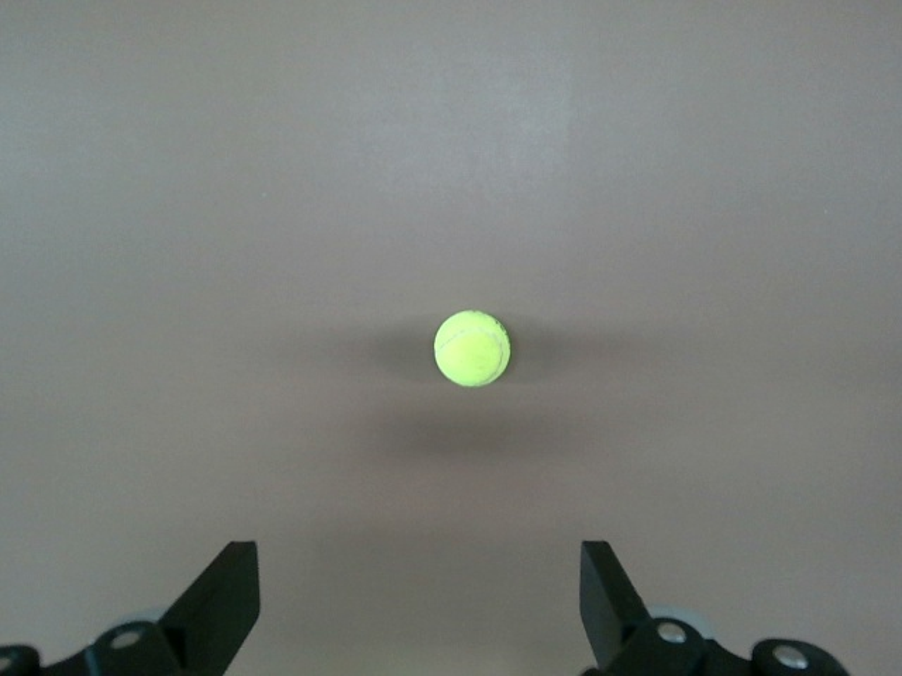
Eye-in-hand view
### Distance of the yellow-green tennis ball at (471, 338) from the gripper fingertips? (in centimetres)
29.7 centimetres

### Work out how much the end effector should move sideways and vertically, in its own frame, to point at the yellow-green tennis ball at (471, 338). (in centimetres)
right 2.3 centimetres / up 4.1 centimetres

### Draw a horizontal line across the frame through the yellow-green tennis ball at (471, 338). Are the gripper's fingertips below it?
yes

